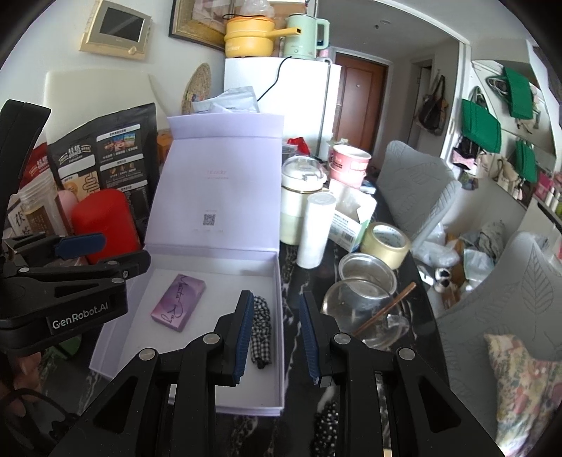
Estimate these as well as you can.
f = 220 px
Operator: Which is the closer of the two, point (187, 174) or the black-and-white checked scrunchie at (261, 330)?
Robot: black-and-white checked scrunchie at (261, 330)
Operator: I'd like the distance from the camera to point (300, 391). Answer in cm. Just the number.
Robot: 21.6
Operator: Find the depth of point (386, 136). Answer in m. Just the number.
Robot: 2.785
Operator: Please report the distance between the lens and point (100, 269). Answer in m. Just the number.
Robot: 0.094
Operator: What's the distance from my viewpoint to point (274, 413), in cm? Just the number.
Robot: 18.4
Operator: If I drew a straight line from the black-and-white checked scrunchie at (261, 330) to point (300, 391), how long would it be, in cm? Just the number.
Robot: 9.4
